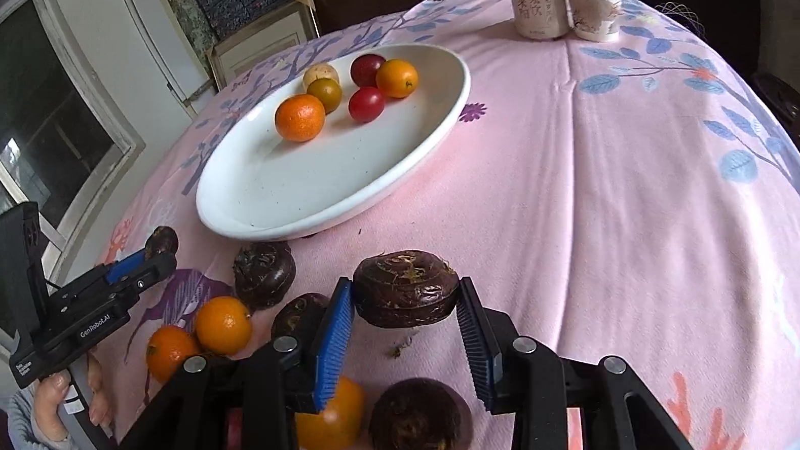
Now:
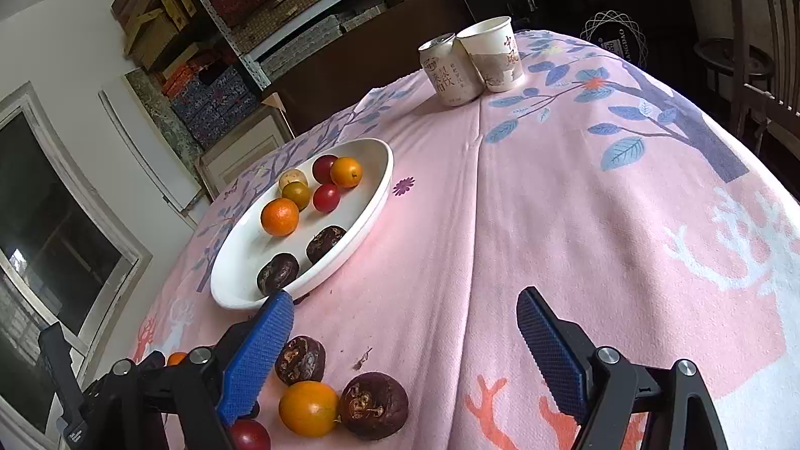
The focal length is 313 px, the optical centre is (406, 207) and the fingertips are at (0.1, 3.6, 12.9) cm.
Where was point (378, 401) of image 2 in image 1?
[440, 431]
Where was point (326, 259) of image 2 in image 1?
[362, 194]
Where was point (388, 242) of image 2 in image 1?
[450, 181]
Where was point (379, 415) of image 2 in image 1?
out of view
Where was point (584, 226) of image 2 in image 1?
[704, 238]
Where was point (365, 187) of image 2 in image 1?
[419, 102]
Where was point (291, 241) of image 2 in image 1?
[309, 151]
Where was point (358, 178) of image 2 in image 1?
[412, 88]
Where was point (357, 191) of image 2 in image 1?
[408, 105]
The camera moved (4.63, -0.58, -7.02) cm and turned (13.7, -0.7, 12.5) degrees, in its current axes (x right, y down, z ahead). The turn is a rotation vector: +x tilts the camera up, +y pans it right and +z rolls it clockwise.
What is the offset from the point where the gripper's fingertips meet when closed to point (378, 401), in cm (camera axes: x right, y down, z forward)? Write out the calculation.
In image 1: (440, 431)
Lens distortion: noticeable, but triangulation still works here
Without the rotation = (440, 431) rotated by (-13.7, 0.7, -12.5) degrees = (521, 553)
Disparity in y = 553 − 401 = 152 px
Pixels from centre = 553 − 207 = 346 px
Depth = (focal length × move down − pixels from centre × move ahead) ÷ disparity = (313 × (-0.58) − 346 × (-7.02)) ÷ 152 = (-181.54 − (-2428.92)) ÷ 152 = 2247.38 ÷ 152 = 14.8 cm
Right of the camera ≈ -1.5 cm
Down from the camera ≈ 10.7 cm
Offset = (right, down, depth) − fingertips = (-1.5, 10.7, 14.8) − (0.1, 3.6, 12.9) = (-1.6, 7.1, 1.9) cm
Is that point where the fingertips would close? no
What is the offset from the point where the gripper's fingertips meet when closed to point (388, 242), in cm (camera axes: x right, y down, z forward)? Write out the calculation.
In image 1: (450, 181)
Lens distortion: small
Without the rotation = (450, 181) rotated by (-13.7, 0.7, -12.5) degrees = (456, 246)
Disparity in x = 456 − 388 = 68 px
Pixels from centre = 456 − 406 = 50 px
Depth = (focal length × move right − pixels from centre × move ahead) ÷ disparity = (313 × 4.63 − 50 × (-7.02)) ÷ 68 = (1449.19 − (-351)) ÷ 68 = 1800.19 ÷ 68 = 26.5 cm
Right of the camera = (x − centre x) × depth ÷ focal length = (388 − 406) × 26.5 ÷ 313 = -1.5 cm
Down from the camera = (y − centre y) × depth ÷ focal length = (242 − 207) × 26.5 ÷ 313 = 3.0 cm
Offset = (right, down, depth) − fingertips = (-1.5, 3.0, 26.5) − (0.1, 3.6, 12.9) = (-1.6, -0.6, 13.6) cm
Is that point where the fingertips would close? no
